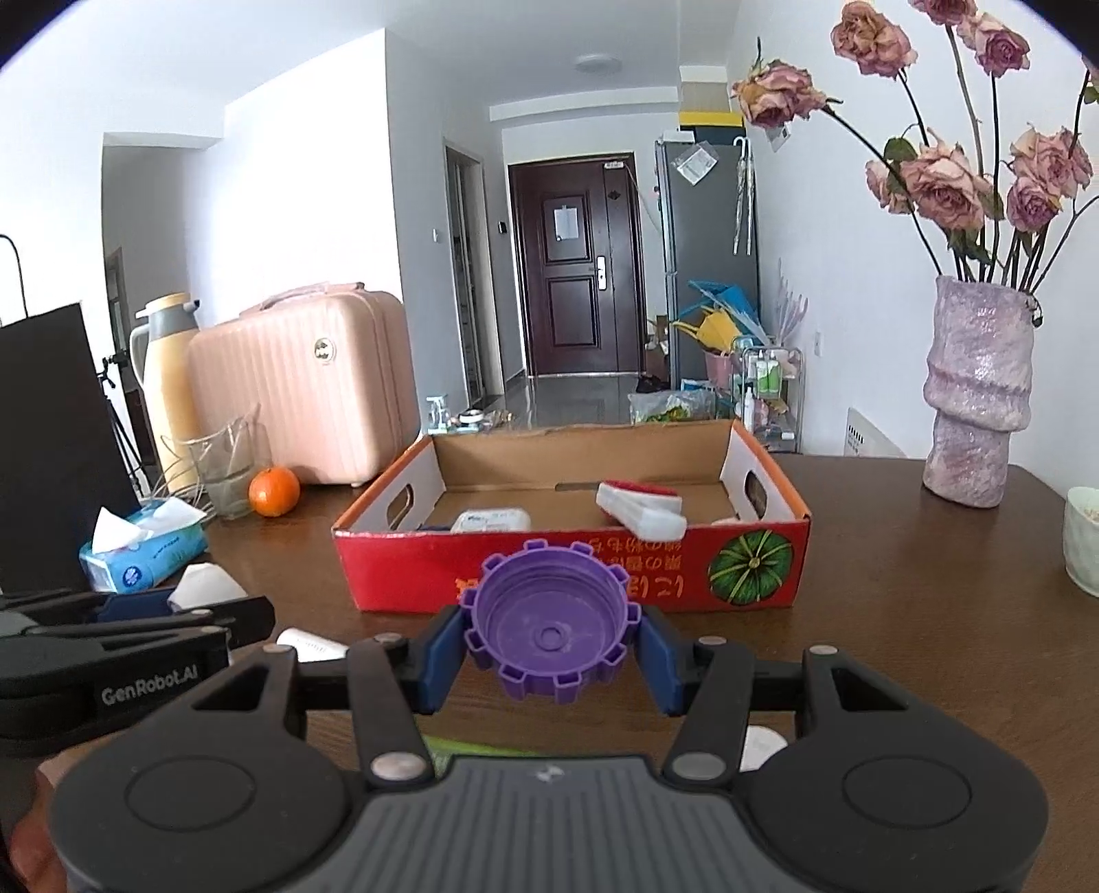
Give me the width of the purple ridged cap at pixel (551, 615), please. [cm] Format: JSON
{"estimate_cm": 4.6}

Need depth of the red cardboard box at pixel (742, 550) from the camera. [cm] Format: JSON
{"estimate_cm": 31.1}

